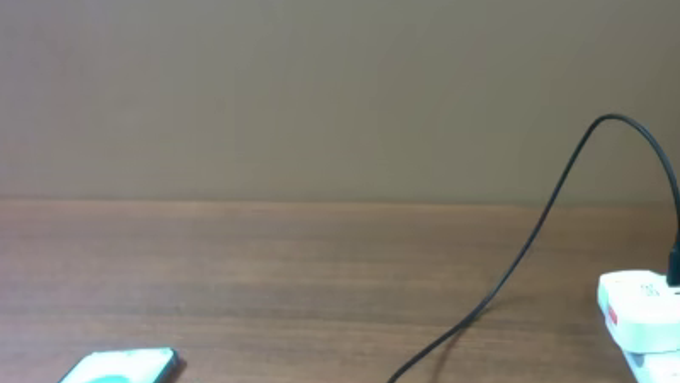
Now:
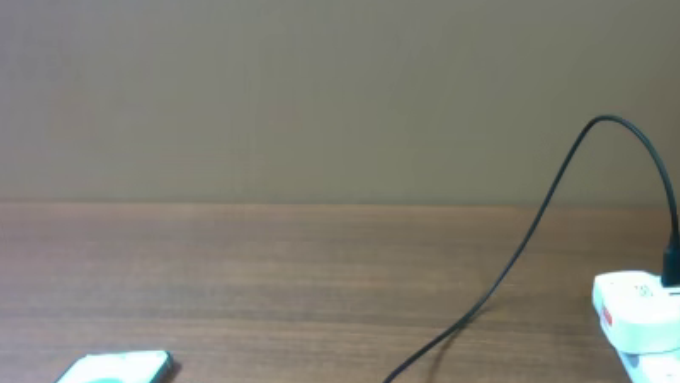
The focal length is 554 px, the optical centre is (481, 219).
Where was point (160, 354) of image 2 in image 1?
[166, 352]
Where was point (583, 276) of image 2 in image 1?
[588, 275]
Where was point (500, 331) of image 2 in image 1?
[505, 329]
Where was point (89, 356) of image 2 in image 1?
[95, 354]
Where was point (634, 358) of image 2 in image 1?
[640, 357]
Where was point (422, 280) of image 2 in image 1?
[427, 278]
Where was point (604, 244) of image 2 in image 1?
[609, 243]
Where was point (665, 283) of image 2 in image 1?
[671, 282]
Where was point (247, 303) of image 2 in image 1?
[252, 301]
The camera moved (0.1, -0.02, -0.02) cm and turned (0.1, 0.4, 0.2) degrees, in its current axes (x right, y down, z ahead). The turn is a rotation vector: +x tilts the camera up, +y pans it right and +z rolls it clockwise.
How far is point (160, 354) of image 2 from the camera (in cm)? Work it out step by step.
Match in image 1: (166, 352)
Lens distortion: small
With the camera's turn undone = (166, 352) rotated by (-0.1, -0.4, -0.2) degrees = (161, 355)
Parallax in x = 161 − 160 = 1 px, too small to triangulate
Estimated depth ≈ 39.7 cm
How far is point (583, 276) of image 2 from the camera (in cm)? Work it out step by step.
Match in image 1: (588, 275)
Lens distortion: small
With the camera's turn undone = (588, 275) rotated by (-0.1, -0.4, -0.2) degrees = (584, 276)
Parallax in x = 584 − 583 = 1 px, too small to triangulate
Estimated depth ≈ 50.2 cm
